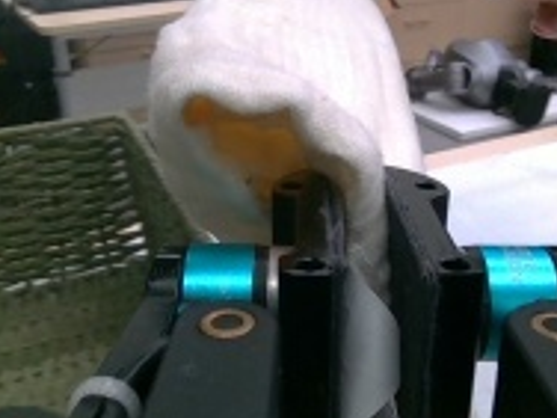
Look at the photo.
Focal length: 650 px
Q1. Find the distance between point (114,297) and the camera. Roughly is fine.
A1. 44 cm

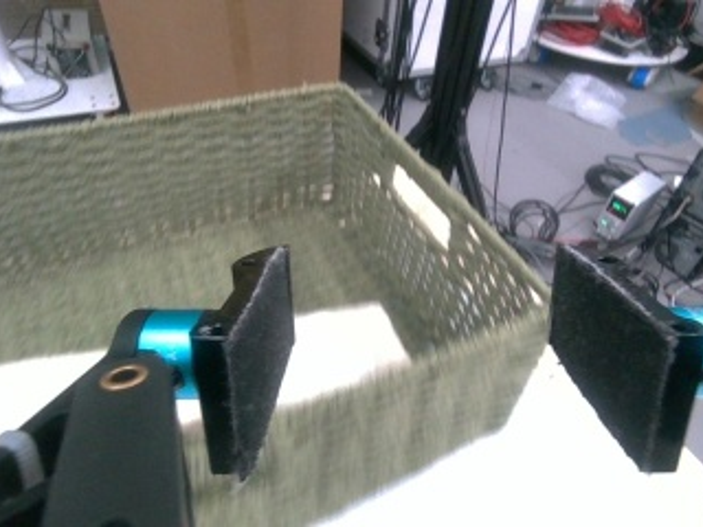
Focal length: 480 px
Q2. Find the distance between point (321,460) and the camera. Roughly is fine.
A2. 22 cm

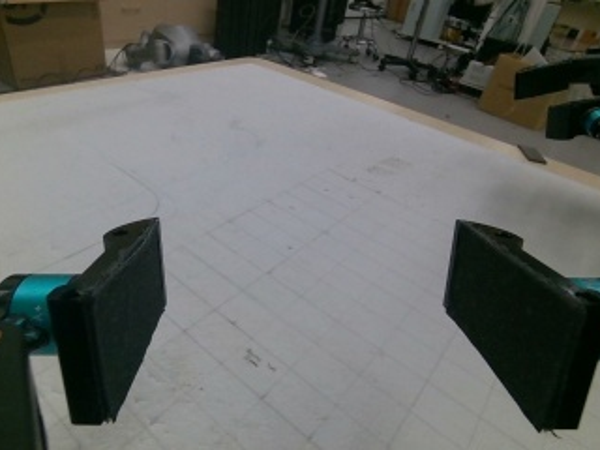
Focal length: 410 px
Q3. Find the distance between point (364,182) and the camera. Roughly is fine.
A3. 34 cm

